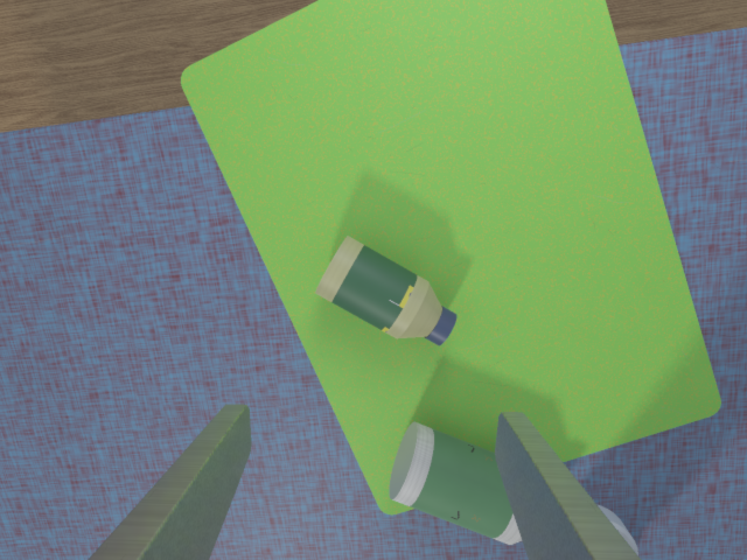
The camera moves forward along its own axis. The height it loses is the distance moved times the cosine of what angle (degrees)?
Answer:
12
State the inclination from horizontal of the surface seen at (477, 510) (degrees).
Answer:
4
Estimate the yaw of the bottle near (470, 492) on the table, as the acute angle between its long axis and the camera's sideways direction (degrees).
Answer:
21
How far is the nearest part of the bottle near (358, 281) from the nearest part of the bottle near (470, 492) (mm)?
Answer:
75
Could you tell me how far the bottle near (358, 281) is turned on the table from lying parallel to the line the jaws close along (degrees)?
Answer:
28
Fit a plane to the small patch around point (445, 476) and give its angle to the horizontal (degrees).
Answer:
32
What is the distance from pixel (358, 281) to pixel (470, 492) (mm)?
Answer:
190
